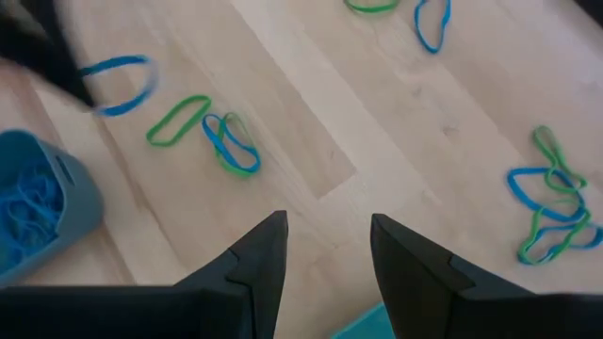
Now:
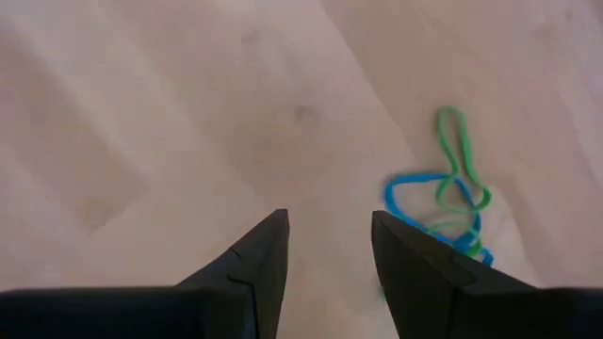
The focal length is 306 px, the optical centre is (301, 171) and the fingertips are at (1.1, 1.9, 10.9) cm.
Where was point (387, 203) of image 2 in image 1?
[511, 187]
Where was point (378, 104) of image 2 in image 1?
[493, 126]
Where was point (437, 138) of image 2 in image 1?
[536, 145]
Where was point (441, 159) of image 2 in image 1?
[542, 158]
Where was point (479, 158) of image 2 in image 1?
[569, 157]
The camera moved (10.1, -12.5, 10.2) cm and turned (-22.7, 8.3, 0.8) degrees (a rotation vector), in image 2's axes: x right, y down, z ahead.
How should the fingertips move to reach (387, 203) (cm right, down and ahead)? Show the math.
Match in image 1: (511, 187)
Lens distortion: small
Corrected for the turn = (511, 187) rotated by (22.7, -8.3, -0.8) degrees = (460, 63)
Parallax in y = 63 - 203 = -140 px
Pixels from centre = 63 - 171 = -108 px
Depth = (focal length * move down - pixels from centre * move ahead) / parallax = (306 * (-12.5) - (-108) * 10.2) / (-140) = (-3825 - (-1101.6)) / (-140) = -2723.4 / (-140) = 19.5 cm
Right of the camera = (x - centre x) * depth / focal length = (387 - 301) * 19.5 / 306 = 5.5 cm
Down from the camera = (y - centre y) * depth / focal length = (203 - 171) * 19.5 / 306 = 2.0 cm
From the fingertips = (right, down, depth) - fingertips = (5.5, 2.0, 19.5) - (1.1, 1.9, 10.9) = (4.4, 0.1, 8.6) cm
Between the fingers? no
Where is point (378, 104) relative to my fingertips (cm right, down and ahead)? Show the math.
Match in image 1: (493, 126)
Lens distortion: small
Corrected for the turn = (493, 126) rotated by (22.7, -8.3, -0.8) degrees = (457, -6)
Parallax in y = -6 - 104 = -110 px
Pixels from centre = -6 - 171 = -177 px
Depth = (focal length * move down - pixels from centre * move ahead) / parallax = (306 * (-12.5) - (-177) * 10.2) / (-110) = (-3825 - (-1805.4)) / (-110) = -2019.6 / (-110) = 18.4 cm
Right of the camera = (x - centre x) * depth / focal length = (378 - 301) * 18.4 / 306 = 4.6 cm
Down from the camera = (y - centre y) * depth / focal length = (104 - 171) * 18.4 / 306 = -4.0 cm
From the fingertips = (right, down, depth) - fingertips = (4.6, -4.0, 18.4) - (1.1, 1.9, 10.9) = (3.5, -5.9, 7.5) cm
Between the fingers? no
